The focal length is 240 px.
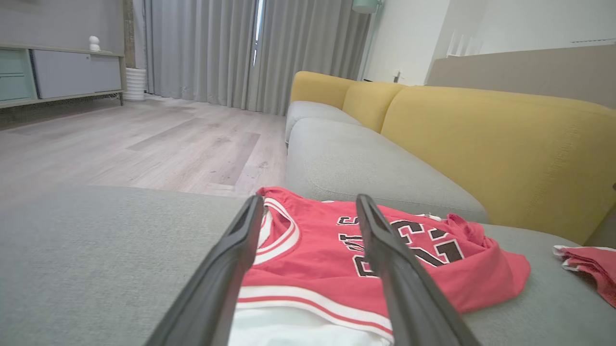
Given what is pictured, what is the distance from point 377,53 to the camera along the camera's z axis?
2.697 meters

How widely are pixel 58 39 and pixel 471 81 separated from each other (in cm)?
311.8

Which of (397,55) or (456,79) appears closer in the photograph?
(456,79)

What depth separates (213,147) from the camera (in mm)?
1693

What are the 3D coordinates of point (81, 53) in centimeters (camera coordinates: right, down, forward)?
(-174.0, -100.1, 170.2)

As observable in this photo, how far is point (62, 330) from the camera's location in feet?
0.536

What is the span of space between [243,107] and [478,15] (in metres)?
2.808

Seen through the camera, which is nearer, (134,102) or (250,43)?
(134,102)

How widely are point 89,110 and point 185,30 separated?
1.702 m

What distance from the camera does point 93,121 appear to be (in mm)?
1735

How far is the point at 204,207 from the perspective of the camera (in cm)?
35.9

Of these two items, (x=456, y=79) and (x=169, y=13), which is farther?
(x=169, y=13)

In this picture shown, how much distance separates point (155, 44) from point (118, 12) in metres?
0.634

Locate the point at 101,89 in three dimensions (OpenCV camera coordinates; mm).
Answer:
(-1821, -833, 2001)

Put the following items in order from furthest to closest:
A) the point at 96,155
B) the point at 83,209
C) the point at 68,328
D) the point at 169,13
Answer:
the point at 169,13, the point at 96,155, the point at 83,209, the point at 68,328

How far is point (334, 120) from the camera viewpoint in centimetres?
159.5

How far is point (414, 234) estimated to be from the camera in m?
0.328

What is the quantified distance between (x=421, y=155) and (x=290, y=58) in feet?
9.041

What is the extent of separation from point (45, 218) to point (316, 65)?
347.9 centimetres

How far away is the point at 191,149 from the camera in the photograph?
5.163ft

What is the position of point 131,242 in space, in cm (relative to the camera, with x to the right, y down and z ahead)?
(-19.8, 6.7, 25.9)

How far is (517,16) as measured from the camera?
128.3cm

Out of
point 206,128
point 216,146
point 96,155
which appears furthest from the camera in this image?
point 206,128
